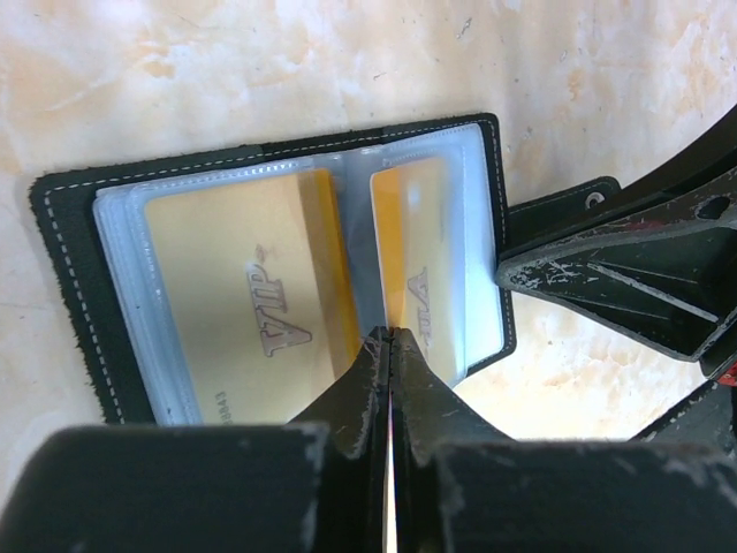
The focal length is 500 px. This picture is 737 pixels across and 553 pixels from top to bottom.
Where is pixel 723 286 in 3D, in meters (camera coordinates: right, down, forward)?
(0.123, 0.003, 0.165)

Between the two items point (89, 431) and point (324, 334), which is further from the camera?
point (324, 334)

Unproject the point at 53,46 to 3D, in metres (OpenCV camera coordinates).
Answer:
(-0.075, -0.055, 0.121)

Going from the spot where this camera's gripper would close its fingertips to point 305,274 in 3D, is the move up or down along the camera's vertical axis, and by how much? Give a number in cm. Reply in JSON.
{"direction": "up", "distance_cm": 2.0}

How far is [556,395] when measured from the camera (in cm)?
24.8

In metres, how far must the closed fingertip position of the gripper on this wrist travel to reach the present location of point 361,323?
0.025

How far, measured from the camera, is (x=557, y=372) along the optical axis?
247 mm

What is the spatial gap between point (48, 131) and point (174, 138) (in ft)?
0.094

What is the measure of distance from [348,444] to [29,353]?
0.097 m

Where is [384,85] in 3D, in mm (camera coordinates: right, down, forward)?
(6, -66, 172)

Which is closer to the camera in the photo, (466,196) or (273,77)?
(273,77)

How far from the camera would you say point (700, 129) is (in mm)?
301

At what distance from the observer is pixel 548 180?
22.5 cm

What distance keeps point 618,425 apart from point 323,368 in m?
0.210

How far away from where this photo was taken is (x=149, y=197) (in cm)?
13.2

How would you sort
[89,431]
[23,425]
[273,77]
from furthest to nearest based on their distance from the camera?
[273,77], [23,425], [89,431]

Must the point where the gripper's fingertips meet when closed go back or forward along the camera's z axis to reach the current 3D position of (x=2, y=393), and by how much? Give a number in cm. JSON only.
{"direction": "back", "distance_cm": 2.5}

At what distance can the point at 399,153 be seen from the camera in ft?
0.563

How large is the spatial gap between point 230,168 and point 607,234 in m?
0.126

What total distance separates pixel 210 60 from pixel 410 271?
8.7 cm

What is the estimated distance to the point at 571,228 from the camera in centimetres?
18.1

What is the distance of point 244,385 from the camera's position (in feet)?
0.499

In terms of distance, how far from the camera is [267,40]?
14.8 cm

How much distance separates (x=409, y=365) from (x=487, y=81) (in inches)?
5.32

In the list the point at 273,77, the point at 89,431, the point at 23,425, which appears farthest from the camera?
the point at 273,77

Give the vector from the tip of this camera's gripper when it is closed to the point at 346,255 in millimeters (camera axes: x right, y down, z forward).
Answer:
(-14, -26, 19)
